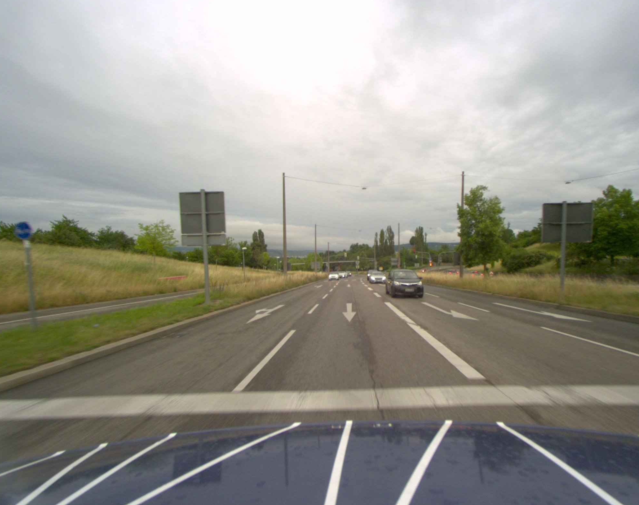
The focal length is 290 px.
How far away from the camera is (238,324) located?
9.67 metres

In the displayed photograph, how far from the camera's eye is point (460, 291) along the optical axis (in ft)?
68.8

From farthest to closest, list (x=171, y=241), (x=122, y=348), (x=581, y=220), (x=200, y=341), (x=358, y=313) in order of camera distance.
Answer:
1. (x=171, y=241)
2. (x=581, y=220)
3. (x=358, y=313)
4. (x=200, y=341)
5. (x=122, y=348)

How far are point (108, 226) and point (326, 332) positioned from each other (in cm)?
8765

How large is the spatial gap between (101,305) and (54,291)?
169 cm

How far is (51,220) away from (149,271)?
58.5 metres

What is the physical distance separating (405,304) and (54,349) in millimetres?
11870

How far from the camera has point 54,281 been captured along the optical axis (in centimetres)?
1646

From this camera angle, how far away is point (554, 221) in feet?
40.8

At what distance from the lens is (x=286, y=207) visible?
32341mm

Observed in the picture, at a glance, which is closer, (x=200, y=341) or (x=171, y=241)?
(x=200, y=341)

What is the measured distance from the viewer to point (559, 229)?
488 inches

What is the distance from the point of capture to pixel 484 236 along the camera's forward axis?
22.6 metres

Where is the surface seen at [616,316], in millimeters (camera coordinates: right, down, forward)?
(9811, 2099, 8554)

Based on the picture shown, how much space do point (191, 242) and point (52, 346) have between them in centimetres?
720

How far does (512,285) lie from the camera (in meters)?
16.0

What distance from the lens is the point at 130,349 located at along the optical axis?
668 cm

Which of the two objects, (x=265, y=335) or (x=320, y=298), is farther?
(x=320, y=298)

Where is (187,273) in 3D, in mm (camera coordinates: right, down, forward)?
(-12078, 2098, 28920)

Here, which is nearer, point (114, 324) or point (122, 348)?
point (122, 348)

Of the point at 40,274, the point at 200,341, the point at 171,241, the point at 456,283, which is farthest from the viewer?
the point at 171,241

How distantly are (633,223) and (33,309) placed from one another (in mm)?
49182

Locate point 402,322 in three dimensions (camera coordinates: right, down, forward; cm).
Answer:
(264, 221, 887)
